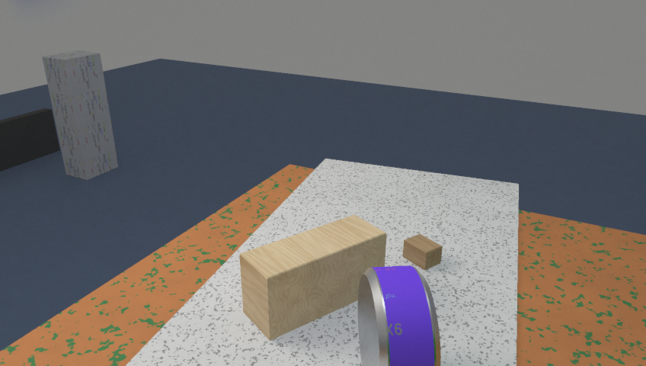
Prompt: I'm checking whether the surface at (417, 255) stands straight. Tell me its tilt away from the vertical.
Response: ~0°

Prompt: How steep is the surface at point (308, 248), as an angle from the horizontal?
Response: ~0°

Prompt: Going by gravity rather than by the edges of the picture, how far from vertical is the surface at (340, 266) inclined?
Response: ~0°

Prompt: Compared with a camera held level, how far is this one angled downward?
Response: ~24°

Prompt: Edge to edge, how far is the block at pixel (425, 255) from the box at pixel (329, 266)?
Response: ~5.0 centimeters

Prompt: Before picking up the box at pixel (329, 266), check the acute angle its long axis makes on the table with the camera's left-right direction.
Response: ~36°

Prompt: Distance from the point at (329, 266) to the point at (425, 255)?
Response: ~11.1 centimeters

